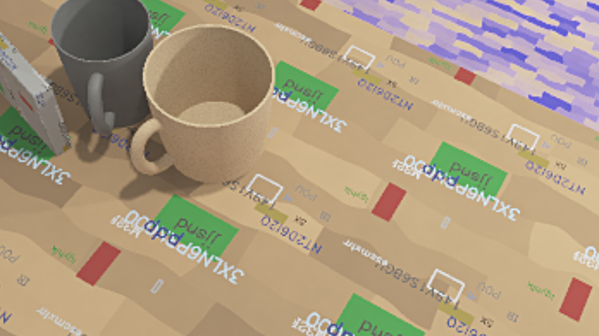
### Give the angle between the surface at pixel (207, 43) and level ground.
approx. 87°

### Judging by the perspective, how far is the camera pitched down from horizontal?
approx. 58°

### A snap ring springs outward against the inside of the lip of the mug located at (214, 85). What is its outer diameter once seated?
approx. 9.3 cm

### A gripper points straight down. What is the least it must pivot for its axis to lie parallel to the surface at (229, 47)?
approx. 3°

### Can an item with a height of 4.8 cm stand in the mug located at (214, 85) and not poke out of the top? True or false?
true

